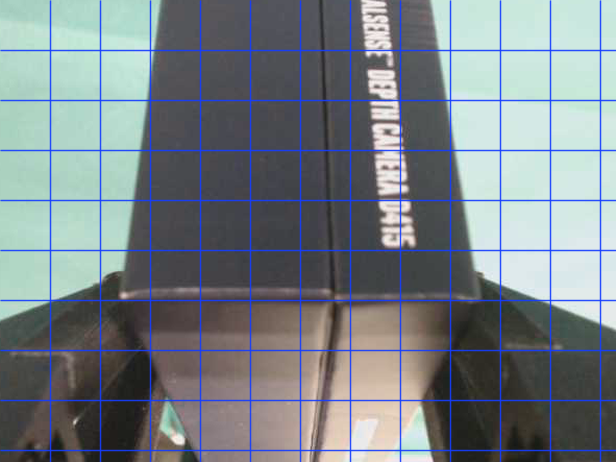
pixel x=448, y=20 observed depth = 30.2 cm
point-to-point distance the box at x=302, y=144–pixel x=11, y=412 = 5.2 cm
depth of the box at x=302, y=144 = 9.9 cm
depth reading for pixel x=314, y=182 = 9.6 cm
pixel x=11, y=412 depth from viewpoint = 7.8 cm
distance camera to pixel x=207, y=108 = 10.1 cm
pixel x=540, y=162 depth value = 33.4 cm
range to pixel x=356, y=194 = 9.5 cm
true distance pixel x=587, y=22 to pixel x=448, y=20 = 6.2 cm
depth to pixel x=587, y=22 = 30.5 cm
